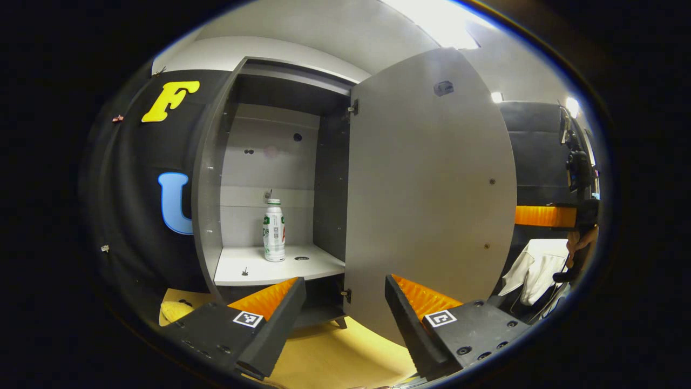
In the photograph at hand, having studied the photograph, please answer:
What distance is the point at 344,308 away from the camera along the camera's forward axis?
0.448 m

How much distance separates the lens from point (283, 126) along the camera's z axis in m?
0.624

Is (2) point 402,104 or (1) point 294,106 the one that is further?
(1) point 294,106

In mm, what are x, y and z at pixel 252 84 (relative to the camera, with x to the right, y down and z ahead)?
(-277, -382, 356)

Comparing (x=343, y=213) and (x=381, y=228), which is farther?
(x=343, y=213)

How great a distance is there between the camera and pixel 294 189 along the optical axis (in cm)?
65.2

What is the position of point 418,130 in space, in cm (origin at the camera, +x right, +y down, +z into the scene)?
(13.8, -14.1, 28.3)

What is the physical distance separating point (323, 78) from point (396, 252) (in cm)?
56.0

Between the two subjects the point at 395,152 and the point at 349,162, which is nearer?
the point at 395,152

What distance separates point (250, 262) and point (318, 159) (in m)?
0.496

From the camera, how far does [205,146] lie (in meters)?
0.252

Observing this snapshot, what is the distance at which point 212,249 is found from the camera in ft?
1.062

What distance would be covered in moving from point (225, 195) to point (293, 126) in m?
0.414

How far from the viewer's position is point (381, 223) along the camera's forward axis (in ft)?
1.165

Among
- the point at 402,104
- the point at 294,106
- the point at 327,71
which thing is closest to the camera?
the point at 402,104

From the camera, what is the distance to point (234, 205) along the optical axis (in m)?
0.531

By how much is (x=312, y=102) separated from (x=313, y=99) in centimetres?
3.4

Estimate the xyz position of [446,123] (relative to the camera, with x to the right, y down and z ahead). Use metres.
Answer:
(0.175, -0.142, 0.234)

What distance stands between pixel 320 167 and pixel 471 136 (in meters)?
0.527

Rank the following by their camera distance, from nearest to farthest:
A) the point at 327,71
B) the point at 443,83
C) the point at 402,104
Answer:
the point at 443,83 < the point at 402,104 < the point at 327,71

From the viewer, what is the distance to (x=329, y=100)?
0.502 m

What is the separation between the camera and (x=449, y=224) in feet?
0.767

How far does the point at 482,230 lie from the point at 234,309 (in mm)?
293
